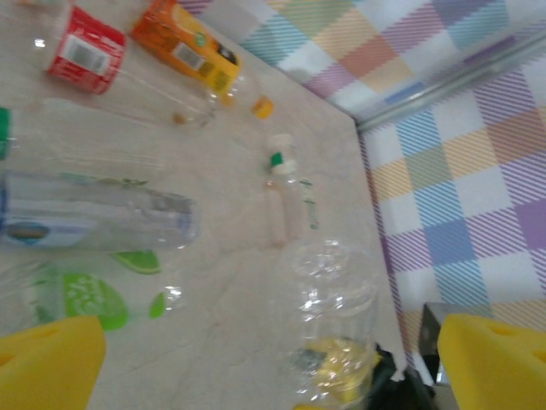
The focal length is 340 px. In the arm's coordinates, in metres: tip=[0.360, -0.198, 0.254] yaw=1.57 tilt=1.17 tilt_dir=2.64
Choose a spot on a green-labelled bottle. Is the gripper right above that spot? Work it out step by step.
Green-labelled bottle: at (85, 299)
Where the gripper would land: (18, 364)
Gap right in the image: about 0.012 m
Gap up in the image: about 0.038 m
Image right, in the arm's axes = (cos(yaw), sin(yaw)) = (cos(1.57), sin(1.57)) = (0.001, 1.000)
Image up, in the arm's axes = (-sin(yaw), cos(yaw)) = (-1.000, 0.001)
Move = gap right * image right + gap up * image up = 0.012 * (0.001, 1.000) + 0.038 * (-1.000, 0.001) = (-0.038, 0.012) m
New position = tip + move = (0.360, -0.198) + (-0.038, 0.012) = (0.322, -0.186) m
Length of the move = sqrt((-0.038)^2 + 0.012^2) = 0.040 m
Lined up (within 0.02 m)? 0.040 >= 0.02, so no
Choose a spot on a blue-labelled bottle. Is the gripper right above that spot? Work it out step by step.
Blue-labelled bottle: at (94, 220)
Where the gripper would land: (18, 364)
Gap right in the image: about 0.009 m
Gap up in the image: about 0.098 m
Image right, in the arm's axes = (cos(yaw), sin(yaw)) = (cos(1.57), sin(1.57)) = (0.001, 1.000)
Image up, in the arm's axes = (-sin(yaw), cos(yaw)) = (-1.000, 0.001)
Move = gap right * image right + gap up * image up = 0.009 * (0.001, 1.000) + 0.098 * (-1.000, 0.001) = (-0.098, 0.009) m
New position = tip + move = (0.360, -0.198) + (-0.098, 0.009) = (0.262, -0.189) m
Length of the move = sqrt((-0.098)^2 + 0.009^2) = 0.098 m
Lined up (within 0.02 m)? 0.098 >= 0.02, so no
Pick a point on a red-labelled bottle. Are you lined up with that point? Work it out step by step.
Red-labelled bottle: at (85, 51)
Where the gripper would land: (18, 364)
Gap right in the image: about -0.038 m (measured parallel to the ground, though from here the point appears right of the landing spot)
Gap up in the image: about 0.231 m
Image right, in the arm's axes = (cos(yaw), sin(yaw)) = (cos(1.57), sin(1.57)) = (0.001, 1.000)
Image up, in the arm's axes = (-sin(yaw), cos(yaw)) = (-1.000, 0.001)
Move = gap right * image right + gap up * image up = -0.038 * (0.001, 1.000) + 0.231 * (-1.000, 0.001) = (-0.231, -0.038) m
New position = tip + move = (0.360, -0.198) + (-0.231, -0.038) = (0.129, -0.236) m
Length of the move = sqrt((-0.231)^2 + (-0.038)^2) = 0.234 m
Lined up (within 0.02 m)? 0.234 >= 0.02, so no
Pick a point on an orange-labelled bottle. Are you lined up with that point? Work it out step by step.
Orange-labelled bottle: at (183, 47)
Where the gripper would land: (18, 364)
Gap right in the image: about 0.049 m
Gap up in the image: about 0.325 m
Image right, in the arm's axes = (cos(yaw), sin(yaw)) = (cos(1.57), sin(1.57)) = (0.001, 1.000)
Image up, in the arm's axes = (-sin(yaw), cos(yaw)) = (-1.000, 0.001)
Move = gap right * image right + gap up * image up = 0.049 * (0.001, 1.000) + 0.325 * (-1.000, 0.001) = (-0.325, 0.049) m
New position = tip + move = (0.360, -0.198) + (-0.325, 0.049) = (0.035, -0.149) m
Length of the move = sqrt((-0.325)^2 + 0.049^2) = 0.329 m
Lined up (within 0.02 m)? 0.329 >= 0.02, so no
